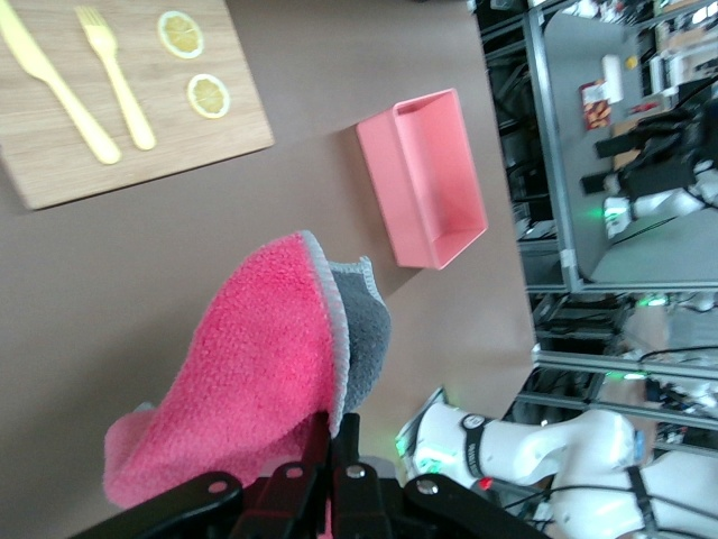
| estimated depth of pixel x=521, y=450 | 0.754 m |
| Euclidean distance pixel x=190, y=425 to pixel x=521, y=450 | 0.738 m |
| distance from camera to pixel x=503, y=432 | 0.795 m |
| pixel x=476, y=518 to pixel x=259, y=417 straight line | 0.083 m |
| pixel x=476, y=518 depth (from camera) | 0.097 m |
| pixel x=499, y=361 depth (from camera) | 1.285 m |
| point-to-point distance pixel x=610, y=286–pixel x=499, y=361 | 1.003 m |
